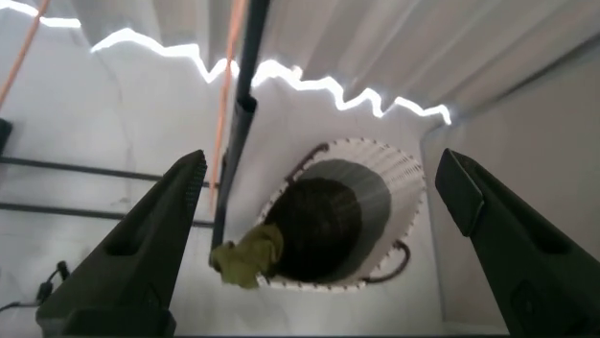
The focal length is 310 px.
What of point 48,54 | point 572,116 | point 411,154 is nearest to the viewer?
point 572,116

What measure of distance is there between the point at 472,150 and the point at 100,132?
1400 mm

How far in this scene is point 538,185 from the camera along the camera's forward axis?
97.8cm

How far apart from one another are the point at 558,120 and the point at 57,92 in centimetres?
167.3

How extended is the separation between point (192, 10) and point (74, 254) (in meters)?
0.889

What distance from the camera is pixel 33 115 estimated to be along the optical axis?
1.026 meters

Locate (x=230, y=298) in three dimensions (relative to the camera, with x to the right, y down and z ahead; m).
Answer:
(-0.234, 0.433, 1.032)

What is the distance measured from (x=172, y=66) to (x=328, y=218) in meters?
0.860

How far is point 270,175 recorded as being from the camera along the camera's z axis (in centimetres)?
120.3

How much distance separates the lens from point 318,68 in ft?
4.193

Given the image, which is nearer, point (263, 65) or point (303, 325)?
point (303, 325)

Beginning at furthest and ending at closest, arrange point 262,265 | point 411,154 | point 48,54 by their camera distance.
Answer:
point 411,154, point 48,54, point 262,265

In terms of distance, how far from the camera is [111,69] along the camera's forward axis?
115.0cm

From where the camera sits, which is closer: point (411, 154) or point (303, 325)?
point (303, 325)

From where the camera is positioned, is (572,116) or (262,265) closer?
(262,265)

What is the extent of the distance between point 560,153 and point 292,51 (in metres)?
0.966

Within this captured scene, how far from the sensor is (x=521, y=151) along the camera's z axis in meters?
1.043

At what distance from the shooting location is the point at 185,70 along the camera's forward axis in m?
1.233

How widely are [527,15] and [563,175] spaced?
50.3 centimetres

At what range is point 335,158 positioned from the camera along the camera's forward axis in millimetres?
905

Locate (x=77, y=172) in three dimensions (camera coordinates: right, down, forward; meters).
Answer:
(-0.741, 0.011, 1.011)

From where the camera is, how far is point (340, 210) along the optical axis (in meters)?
1.148

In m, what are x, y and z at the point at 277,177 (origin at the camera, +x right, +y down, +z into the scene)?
(-0.088, 0.032, 1.207)
